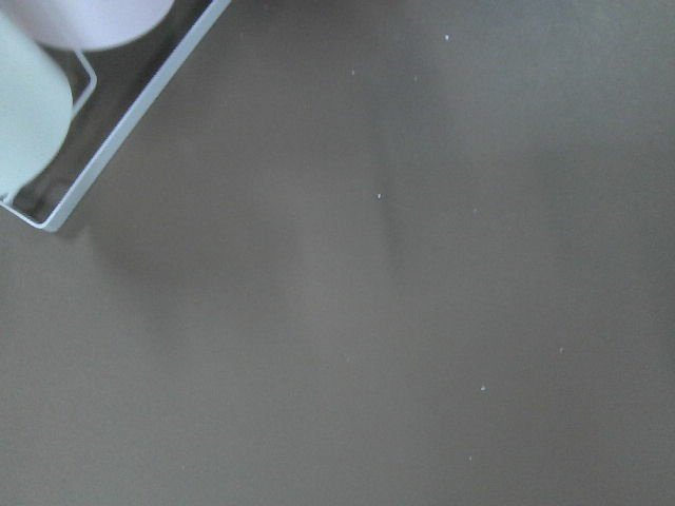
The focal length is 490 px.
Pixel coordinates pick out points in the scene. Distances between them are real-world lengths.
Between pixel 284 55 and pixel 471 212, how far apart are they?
0.154m

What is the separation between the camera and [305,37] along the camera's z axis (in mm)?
311

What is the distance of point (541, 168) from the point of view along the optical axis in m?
0.315

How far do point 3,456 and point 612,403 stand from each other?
352 millimetres

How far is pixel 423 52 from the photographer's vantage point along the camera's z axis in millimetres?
318

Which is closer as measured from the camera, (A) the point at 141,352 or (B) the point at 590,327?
(A) the point at 141,352

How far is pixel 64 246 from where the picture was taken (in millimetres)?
282

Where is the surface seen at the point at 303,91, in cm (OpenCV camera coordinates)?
(-2.2, -10.3, 30.7)

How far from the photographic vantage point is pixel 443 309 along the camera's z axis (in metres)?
0.297

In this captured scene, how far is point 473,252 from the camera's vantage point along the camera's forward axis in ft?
0.995

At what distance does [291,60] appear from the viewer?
1.013 ft

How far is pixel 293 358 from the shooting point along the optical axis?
28.6 centimetres

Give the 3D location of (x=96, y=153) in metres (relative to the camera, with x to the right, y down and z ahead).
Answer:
(-0.141, -0.060, 0.287)

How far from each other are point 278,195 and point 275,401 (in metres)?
0.121

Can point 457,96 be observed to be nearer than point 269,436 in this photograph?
No

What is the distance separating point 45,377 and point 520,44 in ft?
1.166

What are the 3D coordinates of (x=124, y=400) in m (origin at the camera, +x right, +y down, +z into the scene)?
(-0.119, 0.081, 0.275)

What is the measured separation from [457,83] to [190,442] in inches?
10.69

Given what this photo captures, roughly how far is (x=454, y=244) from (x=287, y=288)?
106 mm

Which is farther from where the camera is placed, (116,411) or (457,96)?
(457,96)

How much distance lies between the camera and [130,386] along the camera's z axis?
27.6 cm
